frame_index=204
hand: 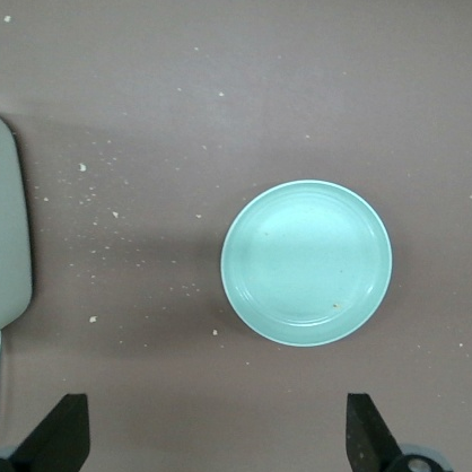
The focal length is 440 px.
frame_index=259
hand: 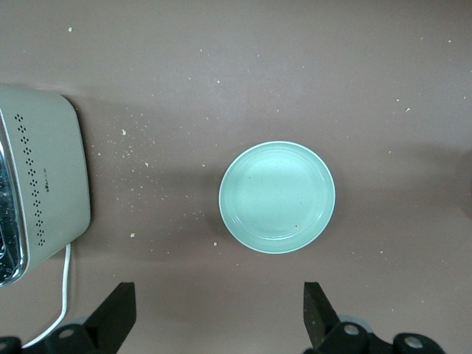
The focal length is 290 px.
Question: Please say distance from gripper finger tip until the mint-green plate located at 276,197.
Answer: 351 mm

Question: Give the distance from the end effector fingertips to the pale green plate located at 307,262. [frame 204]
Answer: 372 mm

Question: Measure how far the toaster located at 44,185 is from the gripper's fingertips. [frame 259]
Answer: 322 mm

